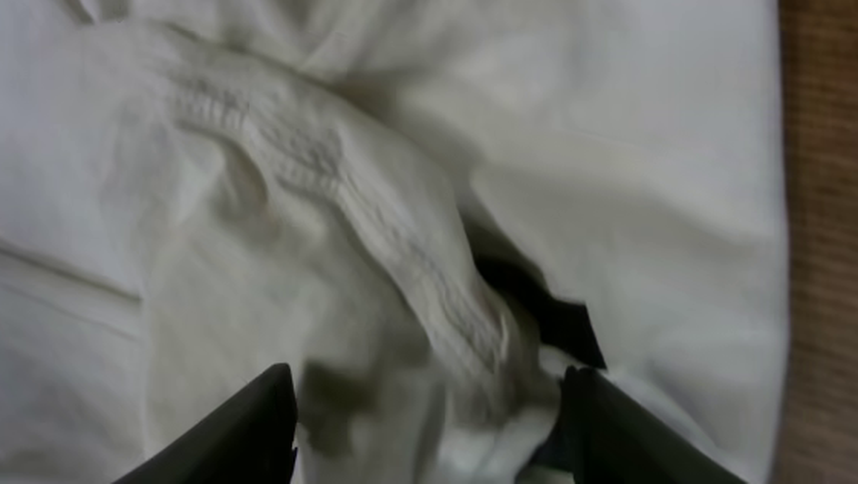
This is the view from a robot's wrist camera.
What's the forward offset of the white fabric seen at x=562, y=55 from the fingertips along the tool axis? Roughly is fine. Don't use digits.
three centimetres

Calculate the gripper-frame translation, excluding approach, that aligns the gripper with the white fabric seen at x=562, y=55. Roughly is fine. Don't use digits.
two centimetres right / six centimetres up

